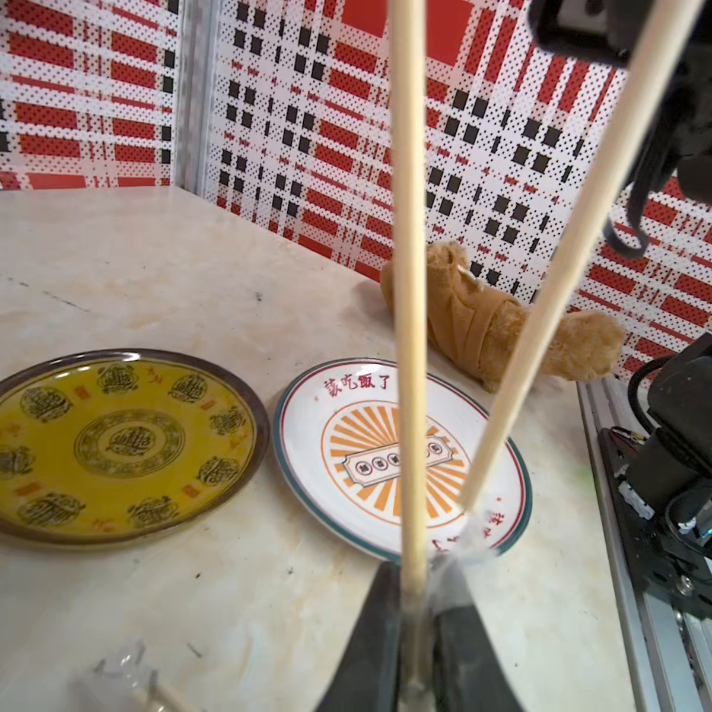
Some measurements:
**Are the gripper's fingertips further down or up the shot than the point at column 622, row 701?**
The gripper's fingertips are further up in the shot.

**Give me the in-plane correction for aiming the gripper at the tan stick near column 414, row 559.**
Pointing the fingers straight at the tan stick near column 414, row 559 calls for a shift of 0.0 inches to the left and 0.9 inches up.

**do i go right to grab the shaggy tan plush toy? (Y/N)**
Y

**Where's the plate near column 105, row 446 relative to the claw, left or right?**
With respect to the fingers, the plate near column 105, row 446 is located on the left.

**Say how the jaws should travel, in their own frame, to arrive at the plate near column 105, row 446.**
The fingertips will meet the plate near column 105, row 446 after a gripper-frame move of 7.1 inches to the left, 2.5 inches down and 4.9 inches forward.

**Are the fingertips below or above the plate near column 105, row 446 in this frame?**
The fingertips appear below the plate near column 105, row 446 in the frame.

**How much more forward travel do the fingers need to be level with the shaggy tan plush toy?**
Along the gripper's pointing direction, the shaggy tan plush toy lies ahead of the fingertips by 13.2 inches.

